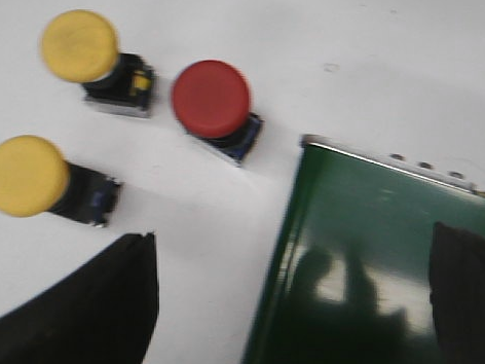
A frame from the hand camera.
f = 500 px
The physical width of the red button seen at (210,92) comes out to 39mm.
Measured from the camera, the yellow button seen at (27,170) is 233mm away.
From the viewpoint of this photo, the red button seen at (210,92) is 239mm away.
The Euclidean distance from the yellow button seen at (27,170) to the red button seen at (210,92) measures 91mm.
